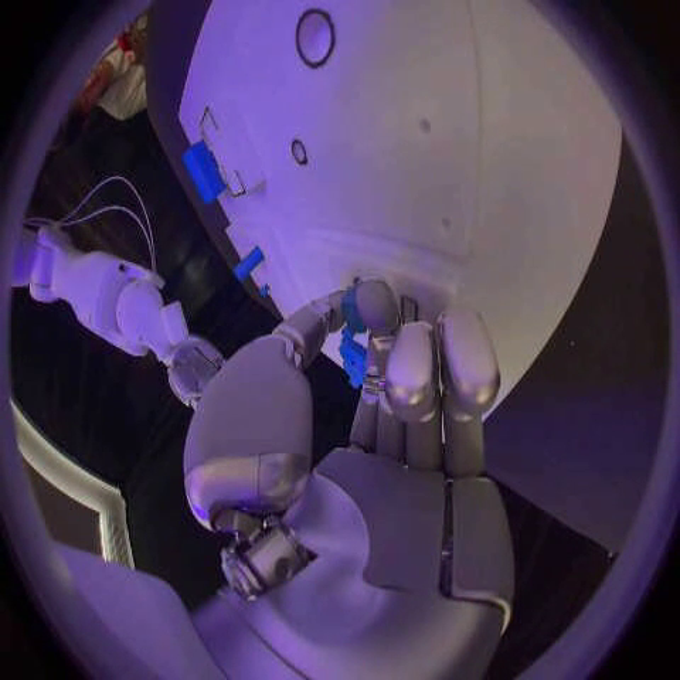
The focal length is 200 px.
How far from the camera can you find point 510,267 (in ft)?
0.18

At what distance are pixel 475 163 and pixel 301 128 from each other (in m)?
0.08

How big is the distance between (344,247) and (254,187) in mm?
92

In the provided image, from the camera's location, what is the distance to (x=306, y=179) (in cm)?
9.8

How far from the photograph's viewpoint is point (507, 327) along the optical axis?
0.07 m

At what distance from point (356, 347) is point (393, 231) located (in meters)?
0.14

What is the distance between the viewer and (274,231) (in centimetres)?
17.1

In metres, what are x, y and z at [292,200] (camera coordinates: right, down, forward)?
(-0.037, -0.080, 0.121)

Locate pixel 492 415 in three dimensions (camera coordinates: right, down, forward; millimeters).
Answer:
(120, 49, 122)

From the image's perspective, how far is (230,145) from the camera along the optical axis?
0.336 ft

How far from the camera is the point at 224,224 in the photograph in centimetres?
28.9

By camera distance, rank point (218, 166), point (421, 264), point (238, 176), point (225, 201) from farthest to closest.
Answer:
point (225, 201) → point (218, 166) → point (238, 176) → point (421, 264)

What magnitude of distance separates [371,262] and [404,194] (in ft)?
0.15

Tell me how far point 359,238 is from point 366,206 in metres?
0.02

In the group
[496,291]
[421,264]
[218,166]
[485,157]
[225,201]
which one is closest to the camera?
[485,157]

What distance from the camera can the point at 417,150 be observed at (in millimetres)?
53

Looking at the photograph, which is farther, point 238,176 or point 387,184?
point 238,176

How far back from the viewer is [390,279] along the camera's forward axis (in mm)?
110

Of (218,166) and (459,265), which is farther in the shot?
(218,166)

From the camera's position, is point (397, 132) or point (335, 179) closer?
point (397, 132)

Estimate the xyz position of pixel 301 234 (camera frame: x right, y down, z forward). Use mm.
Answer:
(-34, -68, 144)

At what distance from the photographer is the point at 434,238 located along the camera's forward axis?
0.07m
